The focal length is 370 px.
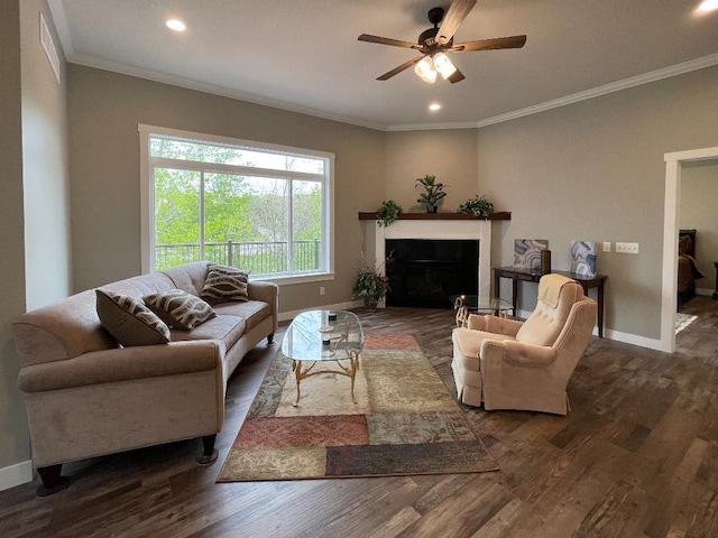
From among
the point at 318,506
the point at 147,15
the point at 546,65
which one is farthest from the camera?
the point at 546,65

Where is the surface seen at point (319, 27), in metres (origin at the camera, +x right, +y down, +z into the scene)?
(-0.33, -2.02, 3.12)

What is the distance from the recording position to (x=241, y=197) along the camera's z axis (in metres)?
5.00

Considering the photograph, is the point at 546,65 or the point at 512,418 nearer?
the point at 512,418

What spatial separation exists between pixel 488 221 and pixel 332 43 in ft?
11.7

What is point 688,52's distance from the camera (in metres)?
3.50

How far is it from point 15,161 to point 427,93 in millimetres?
4131

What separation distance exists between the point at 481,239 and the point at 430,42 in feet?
11.7

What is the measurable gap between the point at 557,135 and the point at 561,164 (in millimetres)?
399

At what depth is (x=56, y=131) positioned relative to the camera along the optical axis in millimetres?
3078

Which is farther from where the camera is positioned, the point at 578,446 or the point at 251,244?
the point at 251,244

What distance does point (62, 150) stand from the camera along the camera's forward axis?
333 cm

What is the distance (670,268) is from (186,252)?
5497 millimetres

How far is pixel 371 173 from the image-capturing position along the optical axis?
6172 mm

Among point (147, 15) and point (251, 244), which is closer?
point (147, 15)

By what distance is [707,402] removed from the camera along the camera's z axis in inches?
113

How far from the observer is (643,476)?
1999 millimetres

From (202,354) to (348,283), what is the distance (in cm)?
411

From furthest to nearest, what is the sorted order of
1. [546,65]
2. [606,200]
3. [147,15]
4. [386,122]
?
[386,122]
[606,200]
[546,65]
[147,15]

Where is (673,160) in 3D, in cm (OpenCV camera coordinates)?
(332, -114, 393)

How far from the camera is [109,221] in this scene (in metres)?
3.99

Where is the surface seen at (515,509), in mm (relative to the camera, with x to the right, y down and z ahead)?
(743, 1142, 1768)

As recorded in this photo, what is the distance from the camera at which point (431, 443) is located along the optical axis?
2.28 m
